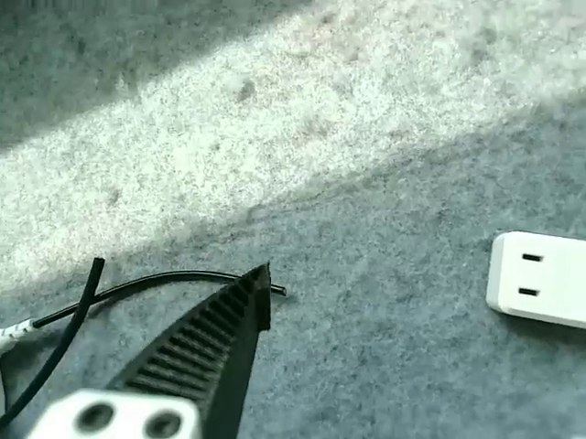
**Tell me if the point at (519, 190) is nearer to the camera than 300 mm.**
yes

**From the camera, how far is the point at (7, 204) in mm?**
226 mm

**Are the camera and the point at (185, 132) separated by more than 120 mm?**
yes

